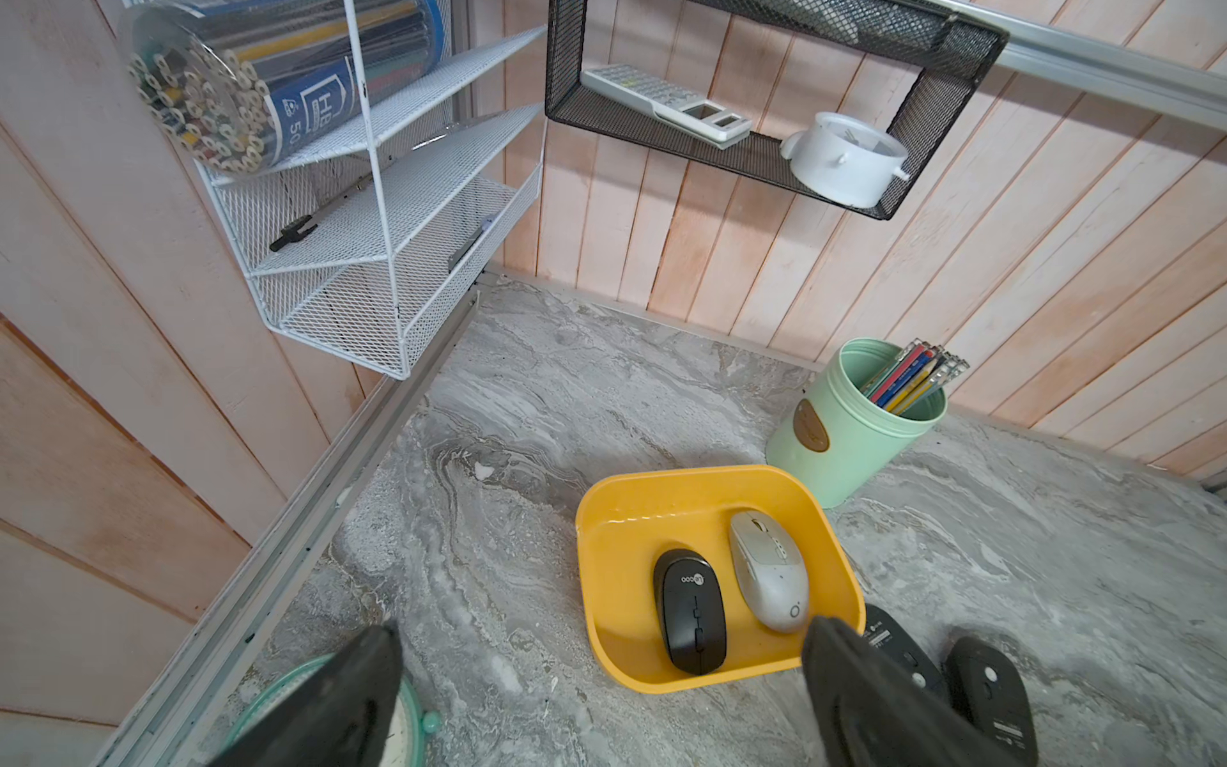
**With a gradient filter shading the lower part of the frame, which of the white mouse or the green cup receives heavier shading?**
the white mouse

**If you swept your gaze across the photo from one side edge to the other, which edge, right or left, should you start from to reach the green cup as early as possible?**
right

